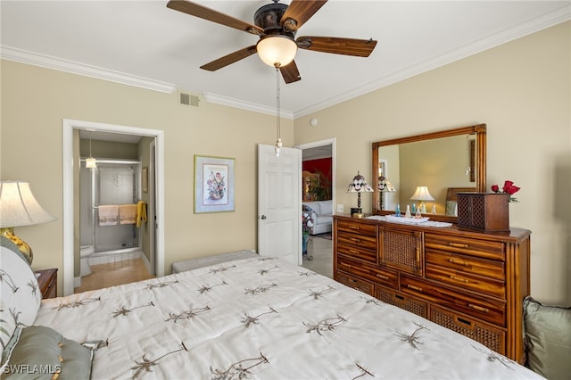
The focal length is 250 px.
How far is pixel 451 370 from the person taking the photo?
3.05 ft

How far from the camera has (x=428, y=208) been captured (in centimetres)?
257

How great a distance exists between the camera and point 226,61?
1.93 metres

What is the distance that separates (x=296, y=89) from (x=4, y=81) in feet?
9.48

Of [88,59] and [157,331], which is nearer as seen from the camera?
[157,331]

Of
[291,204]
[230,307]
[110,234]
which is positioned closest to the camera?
[230,307]

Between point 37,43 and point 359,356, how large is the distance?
334cm

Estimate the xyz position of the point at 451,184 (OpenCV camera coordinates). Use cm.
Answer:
(156, -5, 239)

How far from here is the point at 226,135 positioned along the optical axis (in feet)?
12.0

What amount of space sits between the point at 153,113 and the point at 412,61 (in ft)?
9.61

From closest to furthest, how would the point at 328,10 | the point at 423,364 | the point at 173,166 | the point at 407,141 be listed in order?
1. the point at 423,364
2. the point at 328,10
3. the point at 407,141
4. the point at 173,166

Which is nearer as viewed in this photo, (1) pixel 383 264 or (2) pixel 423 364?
(2) pixel 423 364

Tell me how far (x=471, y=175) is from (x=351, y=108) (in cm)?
164

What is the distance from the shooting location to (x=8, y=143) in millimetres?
2355

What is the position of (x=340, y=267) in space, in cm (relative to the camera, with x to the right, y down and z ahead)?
(63, 89, 294)

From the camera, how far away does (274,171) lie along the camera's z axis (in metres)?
3.93

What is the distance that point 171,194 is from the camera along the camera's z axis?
3.22m

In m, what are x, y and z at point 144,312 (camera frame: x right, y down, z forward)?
(-0.78, 0.68, 1.40)

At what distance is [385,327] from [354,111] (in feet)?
8.87

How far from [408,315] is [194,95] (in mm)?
3348

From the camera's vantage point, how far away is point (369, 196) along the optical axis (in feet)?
10.2

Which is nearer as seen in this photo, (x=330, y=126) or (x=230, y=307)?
(x=230, y=307)

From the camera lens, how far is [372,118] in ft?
10.1
